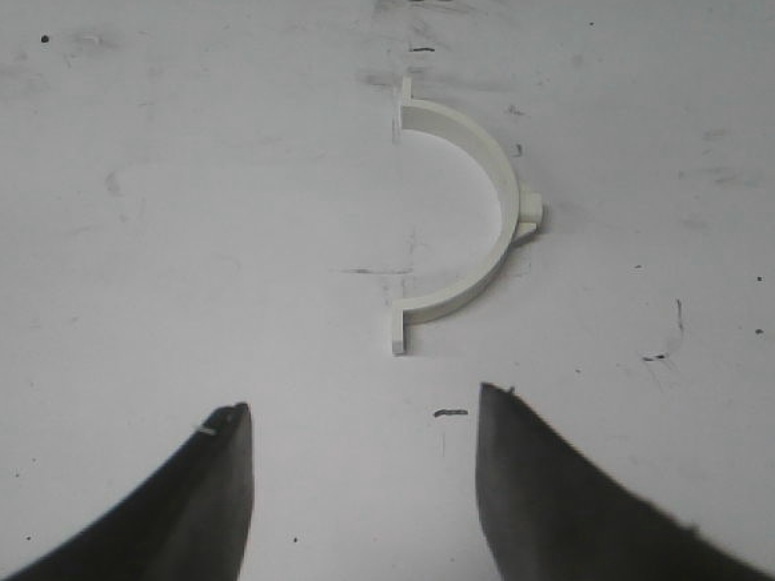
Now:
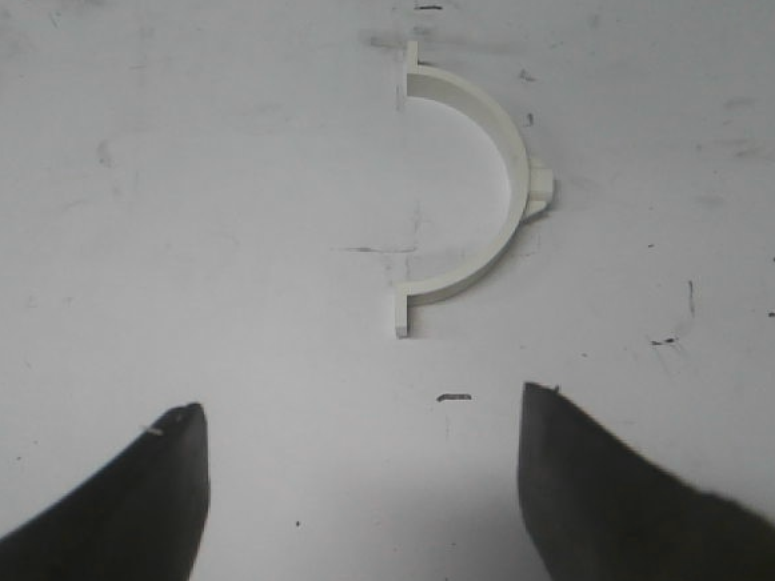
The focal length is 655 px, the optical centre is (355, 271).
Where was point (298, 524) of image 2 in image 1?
[295, 540]
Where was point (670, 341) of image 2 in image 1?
[661, 358]
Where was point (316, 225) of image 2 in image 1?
[315, 249]
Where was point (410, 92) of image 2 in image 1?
[404, 125]
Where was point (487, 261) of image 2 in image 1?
[480, 279]
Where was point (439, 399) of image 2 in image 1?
[436, 414]
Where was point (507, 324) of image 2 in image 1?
[501, 342]
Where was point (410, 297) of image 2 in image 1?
[405, 315]
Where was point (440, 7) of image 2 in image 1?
[433, 49]
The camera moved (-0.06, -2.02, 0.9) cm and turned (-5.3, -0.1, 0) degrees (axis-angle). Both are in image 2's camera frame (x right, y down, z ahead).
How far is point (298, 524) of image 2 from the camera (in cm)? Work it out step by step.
Match in image 1: (295, 540)
Lens distortion: small
Without the rotation = (295, 540) rotated by (5.3, 0.1, 0) degrees = (298, 472)
Shift in y = 472 - 524 = -52 px
Pixels from centre = 472 - 271 = 201 px
Depth = (focal length × move down - pixels from centre × move ahead) / shift = (655 × (-2.02) - 201 × 0.9) / (-52) = (-1323.1 - 180.9) / (-52) = -1504 / (-52) = 28.9 cm
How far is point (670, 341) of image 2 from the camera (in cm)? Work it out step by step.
Match in image 1: (661, 358)
Lens distortion: small
Without the rotation = (661, 358) rotated by (5.3, 0.1, 0) degrees = (660, 297)
Shift in y = 297 - 341 = -44 px
Pixels from centre = 297 - 271 = 26 px
Depth = (focal length × move down - pixels from centre × move ahead) / shift = (655 × (-2.02) - 26 × 0.9) / (-44) = (-1323.1 - 23.4) / (-44) = -1346.5 / (-44) = 30.6 cm
